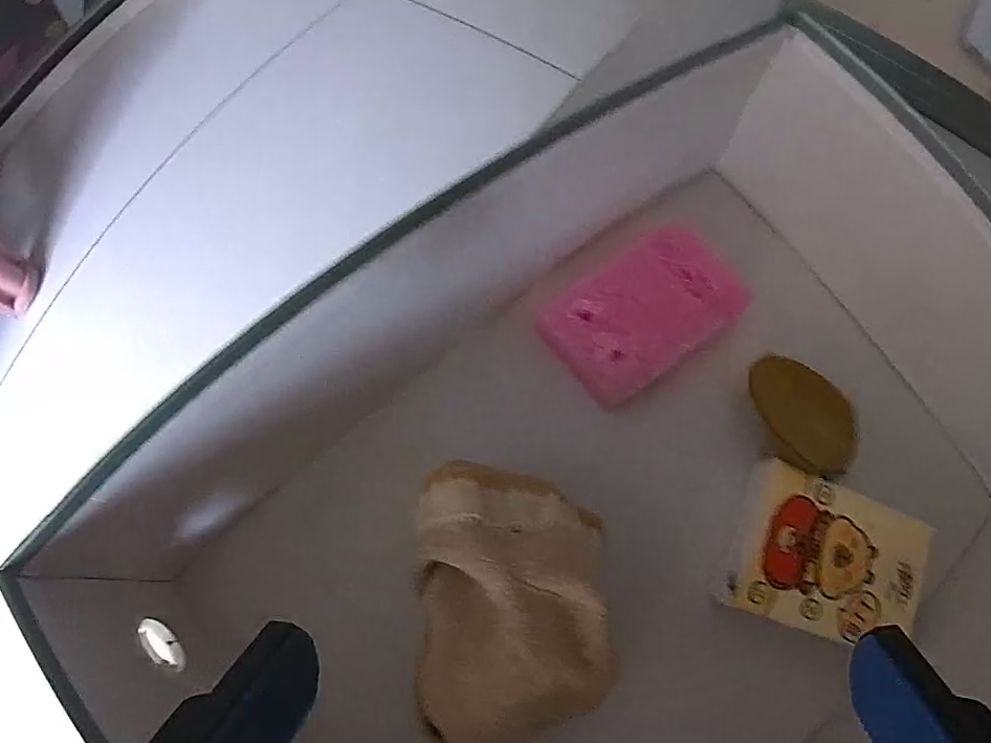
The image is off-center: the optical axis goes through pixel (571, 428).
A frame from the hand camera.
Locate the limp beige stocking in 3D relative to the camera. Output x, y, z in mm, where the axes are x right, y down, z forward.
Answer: -17, 42, 163
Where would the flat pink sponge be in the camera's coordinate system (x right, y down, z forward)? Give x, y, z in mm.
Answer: 23, -45, 218
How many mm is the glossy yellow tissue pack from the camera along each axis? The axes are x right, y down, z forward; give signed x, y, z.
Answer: 84, 41, 204
